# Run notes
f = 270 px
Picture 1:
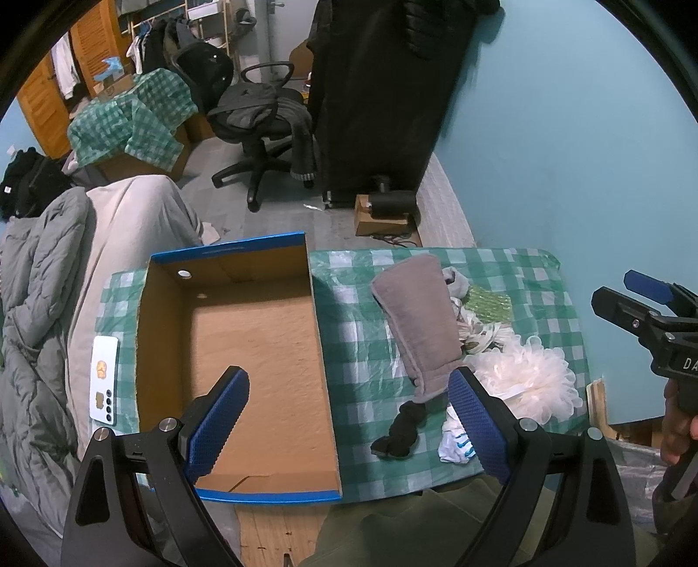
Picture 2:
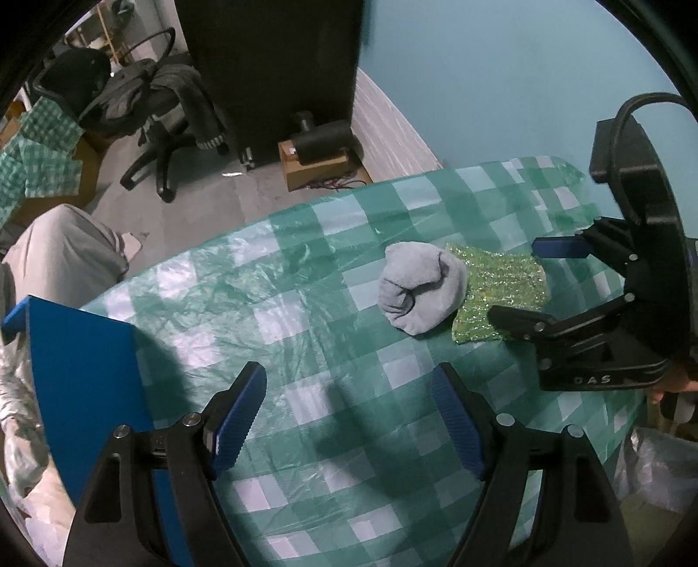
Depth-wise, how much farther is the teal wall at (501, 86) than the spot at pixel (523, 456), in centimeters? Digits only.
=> 24.0
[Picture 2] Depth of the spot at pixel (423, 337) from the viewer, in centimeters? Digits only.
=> 18.8
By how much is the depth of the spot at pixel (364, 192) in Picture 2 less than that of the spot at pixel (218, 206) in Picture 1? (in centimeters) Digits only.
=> 114.0
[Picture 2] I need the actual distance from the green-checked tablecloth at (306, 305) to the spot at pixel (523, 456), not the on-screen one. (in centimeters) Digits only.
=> 16.0
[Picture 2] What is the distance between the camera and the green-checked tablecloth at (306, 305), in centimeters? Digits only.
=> 18.8
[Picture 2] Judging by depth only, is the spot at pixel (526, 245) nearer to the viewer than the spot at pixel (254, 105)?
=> yes
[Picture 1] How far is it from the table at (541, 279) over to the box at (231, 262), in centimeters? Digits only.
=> 58.6
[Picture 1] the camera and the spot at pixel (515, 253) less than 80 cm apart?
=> yes
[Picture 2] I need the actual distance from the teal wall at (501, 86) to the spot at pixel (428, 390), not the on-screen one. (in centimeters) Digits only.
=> 48.0
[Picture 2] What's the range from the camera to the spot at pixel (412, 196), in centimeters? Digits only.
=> 21.3
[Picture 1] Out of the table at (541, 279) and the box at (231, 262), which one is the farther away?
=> table
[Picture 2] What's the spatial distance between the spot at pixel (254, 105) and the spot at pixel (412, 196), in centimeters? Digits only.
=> 81.2
